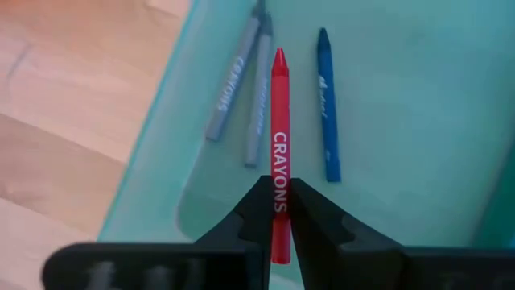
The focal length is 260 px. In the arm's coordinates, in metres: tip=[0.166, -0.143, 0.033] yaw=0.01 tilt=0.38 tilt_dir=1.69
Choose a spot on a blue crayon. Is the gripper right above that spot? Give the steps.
Blue crayon: at (327, 105)
Where the gripper would land: (278, 175)
Offset right in the image: about 0.027 m
Offset up in the image: about 0.042 m
Image right, in the arm's axes = (cos(yaw), sin(yaw)) = (cos(0.01), sin(0.01)) = (1.000, 0.010)
Image up, in the arm's axes = (-sin(yaw), cos(yaw)) = (-0.010, 1.000)
Move = offset right * image right + offset up * image up = 0.027 * (1.000, 0.010) + 0.042 * (-0.010, 1.000) = (0.027, 0.042) m
Target = tip + move = (0.166, -0.143) + (0.027, 0.042) = (0.193, -0.101) m
Length of the move = sqrt(0.027^2 + 0.042^2) = 0.050 m
Lined up (within 0.02 m)? 0.050 >= 0.02, so no
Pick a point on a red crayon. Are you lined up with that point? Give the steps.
Red crayon: at (278, 121)
Where the gripper would land: (278, 175)
Offset right in the image: about -0.003 m
Offset up in the image: about 0.027 m
Image right, in the arm's axes = (cos(yaw), sin(yaw)) = (cos(0.01), sin(0.01)) = (1.000, 0.010)
Image up, in the arm's axes = (-sin(yaw), cos(yaw)) = (-0.010, 1.000)
Move = offset right * image right + offset up * image up = -0.003 * (1.000, 0.010) + 0.027 * (-0.010, 1.000) = (-0.003, 0.027) m
Target = tip + move = (0.166, -0.143) + (-0.003, 0.027) = (0.163, -0.116) m
Length of the move = sqrt((-0.003)^2 + 0.027^2) = 0.027 m
Lined up (within 0.02 m)? 0.027 >= 0.02, so no
